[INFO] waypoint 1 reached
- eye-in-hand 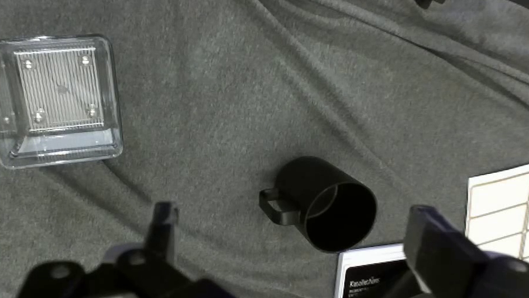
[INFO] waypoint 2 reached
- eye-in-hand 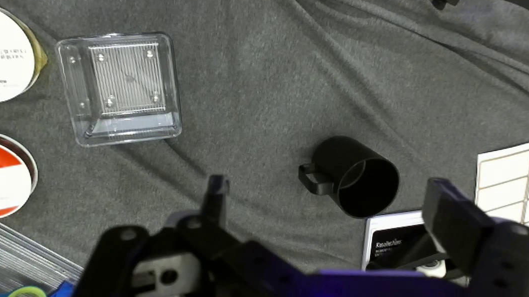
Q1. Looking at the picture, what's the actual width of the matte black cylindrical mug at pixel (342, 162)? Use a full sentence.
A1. The real width of the matte black cylindrical mug at pixel (342, 162) is roughly 3.3 inches.

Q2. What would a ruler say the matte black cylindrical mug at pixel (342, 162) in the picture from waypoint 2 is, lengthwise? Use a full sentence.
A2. The estimate for the length of the matte black cylindrical mug at pixel (342, 162) in the picture from waypoint 2 is 4.9 inches.

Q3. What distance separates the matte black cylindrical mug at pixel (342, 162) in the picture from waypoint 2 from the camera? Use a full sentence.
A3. The estimated depth of the matte black cylindrical mug at pixel (342, 162) in the picture from waypoint 2 from the camera is 18.4 inches.

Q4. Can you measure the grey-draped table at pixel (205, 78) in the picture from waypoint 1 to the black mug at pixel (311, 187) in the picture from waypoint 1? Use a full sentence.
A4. The estimated distance from the black mug at pixel (311, 187) in the picture from waypoint 1 to the grey-draped table at pixel (205, 78) in the picture from waypoint 1 is 6.5 inches.

